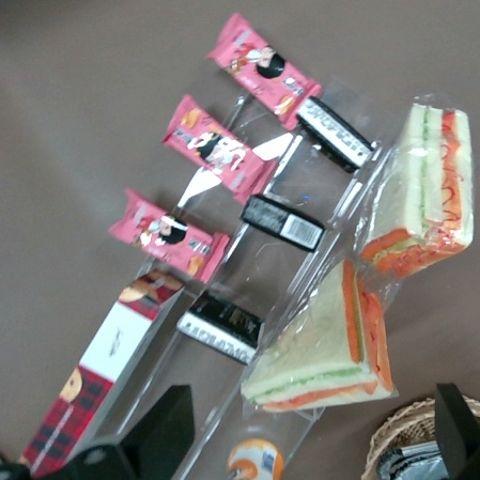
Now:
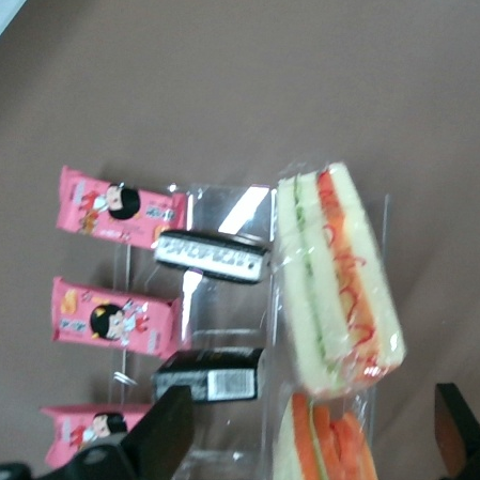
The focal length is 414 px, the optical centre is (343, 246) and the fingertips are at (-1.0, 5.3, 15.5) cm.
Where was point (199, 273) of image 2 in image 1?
[317, 141]
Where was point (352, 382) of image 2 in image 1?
[431, 240]
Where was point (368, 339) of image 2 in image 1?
[454, 220]
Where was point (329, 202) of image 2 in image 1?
[449, 133]
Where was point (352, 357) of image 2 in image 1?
[439, 226]
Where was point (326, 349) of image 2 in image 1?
[425, 213]
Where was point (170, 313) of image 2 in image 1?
[261, 166]
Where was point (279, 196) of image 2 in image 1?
[413, 112]
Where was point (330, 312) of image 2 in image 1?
[434, 195]
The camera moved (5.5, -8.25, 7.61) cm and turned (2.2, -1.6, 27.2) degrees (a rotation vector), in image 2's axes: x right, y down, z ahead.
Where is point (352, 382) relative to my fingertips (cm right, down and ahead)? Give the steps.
In image 1: (431, 240)
Lens distortion: small
With the camera's turn undone = (431, 240) rotated by (-2.2, 1.6, -27.2) degrees = (434, 213)
Parallax in y = 213 − 382 = -169 px
Pixels from centre = 213 − 246 = -33 px
Depth = (focal length × move down − pixels from centre × move ahead) ÷ parallax = (414 × (-8.25) − (-33) × 7.61) ÷ (-169) = (-3415.5 − (-251.13)) ÷ (-169) = -3164.37 ÷ (-169) = 18.7 cm
Right of the camera = (x − centre x) × depth ÷ focal length = (352 − 343) × 18.7 ÷ 414 = 0.4 cm
Down from the camera = (y − centre y) × depth ÷ focal length = (382 − 246) × 18.7 ÷ 414 = 6.1 cm
From the fingertips = (right, down, depth) − fingertips = (0.4, 6.1, 18.7) − (-1.0, 5.3, 15.5) = (1.4, 0.8, 3.2) cm
Between the fingers? no
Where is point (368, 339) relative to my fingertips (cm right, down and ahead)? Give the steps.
In image 1: (454, 220)
Lens distortion: small
With the camera's turn undone = (454, 220) rotated by (-2.2, 1.6, -27.2) degrees = (445, 185)
Parallax in y = 185 − 339 = -154 px
Pixels from centre = 185 − 246 = -61 px
Depth = (focal length × move down − pixels from centre × move ahead) ÷ parallax = (414 × (-8.25) − (-61) × 7.61) ÷ (-154) = (-3415.5 − (-464.21)) ÷ (-154) = -2951.29 ÷ (-154) = 19.2 cm
Right of the camera = (x − centre x) × depth ÷ focal length = (368 − 343) × 19.2 ÷ 414 = 1.2 cm
Down from the camera = (y − centre y) × depth ÷ focal length = (339 − 246) × 19.2 ÷ 414 = 4.3 cm
From the fingertips = (right, down, depth) − fingertips = (1.2, 4.3, 19.2) − (-1.0, 5.3, 15.5) = (2.2, -1.0, 3.7) cm
Between the fingers? no
